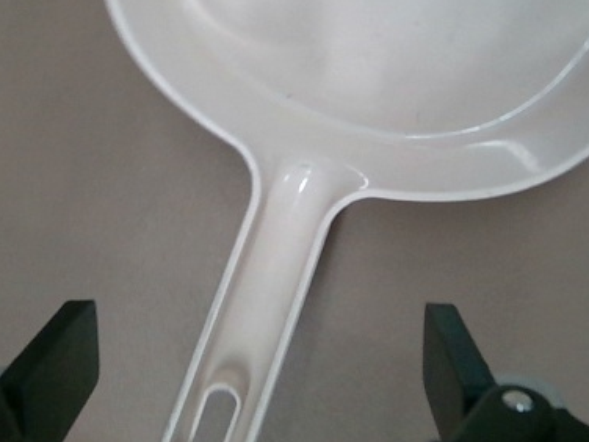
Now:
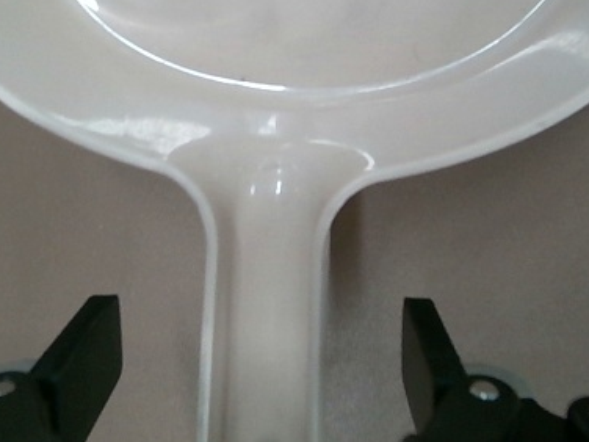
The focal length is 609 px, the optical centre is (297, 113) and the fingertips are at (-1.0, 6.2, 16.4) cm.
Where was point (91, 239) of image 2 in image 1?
[133, 175]
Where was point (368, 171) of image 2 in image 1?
[365, 189]
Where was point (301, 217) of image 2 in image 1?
[313, 206]
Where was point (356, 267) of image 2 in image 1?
[327, 257]
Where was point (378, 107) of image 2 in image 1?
[381, 147]
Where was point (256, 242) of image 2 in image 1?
[276, 213]
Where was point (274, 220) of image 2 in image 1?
[294, 203]
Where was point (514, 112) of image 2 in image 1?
[472, 181]
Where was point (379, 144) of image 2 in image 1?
[377, 173]
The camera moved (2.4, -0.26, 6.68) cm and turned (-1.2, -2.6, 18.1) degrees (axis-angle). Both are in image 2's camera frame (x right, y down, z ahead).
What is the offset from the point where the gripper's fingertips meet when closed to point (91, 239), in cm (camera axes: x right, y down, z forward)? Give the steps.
Same point in image 1: (133, 175)
Lens distortion: small
Without the rotation = (133, 175) rotated by (1.2, 2.6, -18.1) degrees = (187, 205)
Shift in x = 187 - 91 = 96 px
Pixels from centre = 187 - 297 = -110 px
Depth = (focal length · move right - pixels from centre · move ahead) / shift = (609 · 2.4 - (-110) · 6.68) / 96 = (1461.6 - (-734.8)) / 96 = 2196.4 / 96 = 22.9 cm
Right of the camera = (x - centre x) · depth / focal length = (91 - 297) · 22.9 / 609 = -7.7 cm
Down from the camera = (y - centre y) · depth / focal length = (239 - 113) · 22.9 / 609 = 4.7 cm
Offset = (right, down, depth) - fingertips = (-7.7, 4.7, 22.9) - (-1.0, 6.2, 16.4) = (-6.7, -1.5, 6.5) cm
If I closed now, would that point be between the fingertips? no
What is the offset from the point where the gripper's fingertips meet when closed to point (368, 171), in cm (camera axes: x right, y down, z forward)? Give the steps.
Same point in image 1: (365, 189)
Lens distortion: small
Without the rotation = (365, 189) rotated by (1.2, 2.6, -18.1) degrees = (411, 147)
Shift in x = 411 - 368 = 43 px
Pixels from centre = 411 - 297 = 114 px
Depth = (focal length · move right - pixels from centre · move ahead) / shift = (609 · 2.4 - 114 · 6.68) / 43 = (1461.6 - 761.52) / 43 = 700.08 / 43 = 16.3 cm
Right of the camera = (x - centre x) · depth / focal length = (368 - 297) · 16.3 / 609 = 1.9 cm
Down from the camera = (y - centre y) · depth / focal length = (171 - 113) · 16.3 / 609 = 1.6 cm
Offset = (right, down, depth) - fingertips = (1.9, 1.6, 16.3) - (-1.0, 6.2, 16.4) = (2.9, -4.6, -0.1) cm
If I closed now, would that point be between the fingertips? no
